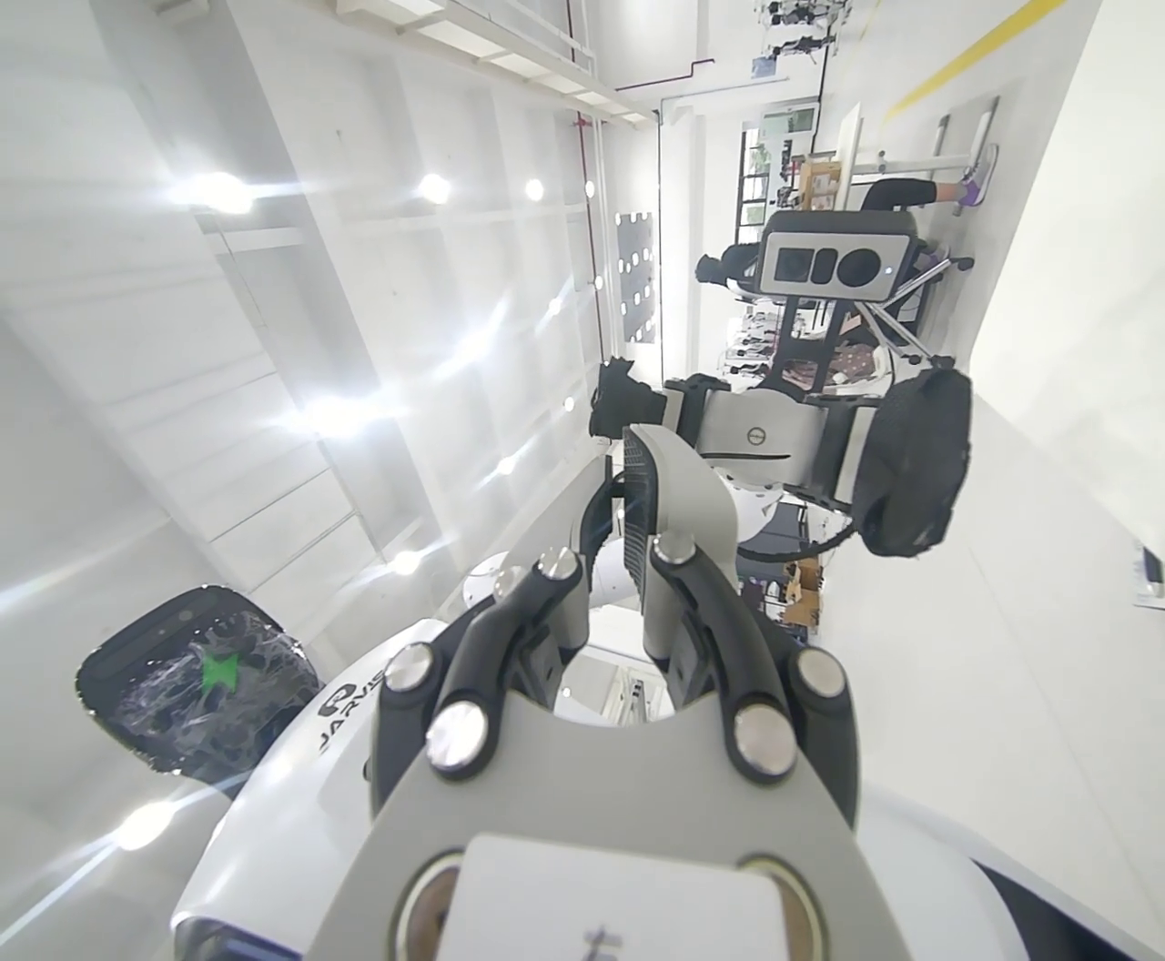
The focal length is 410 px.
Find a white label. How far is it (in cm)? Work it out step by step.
Location: (523, 899)
Endpoints: (454, 897), (779, 897)
Size in the image = 779 - 454 = 325 px
True size ~ 3.9 cm
Distance from the camera = focal length * true size / size in the image = 410 * 3.9 / 325 = 4.9 cm
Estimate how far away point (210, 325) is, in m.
2.52
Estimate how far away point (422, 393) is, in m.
4.15
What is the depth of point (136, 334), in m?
2.15
